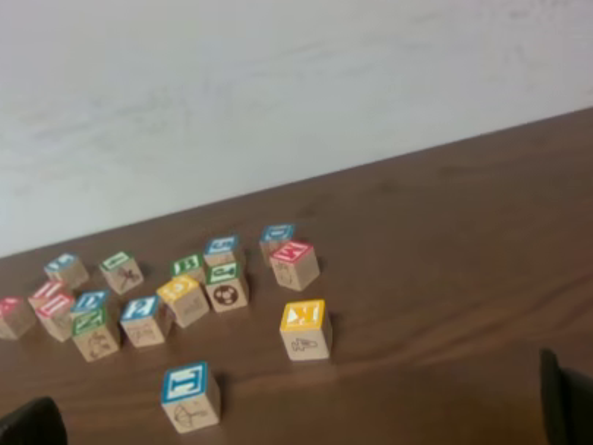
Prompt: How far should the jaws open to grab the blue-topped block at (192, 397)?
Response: about 0.036 metres

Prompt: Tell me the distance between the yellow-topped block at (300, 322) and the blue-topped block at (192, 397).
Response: about 0.088 metres

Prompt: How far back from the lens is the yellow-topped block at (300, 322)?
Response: about 0.333 metres

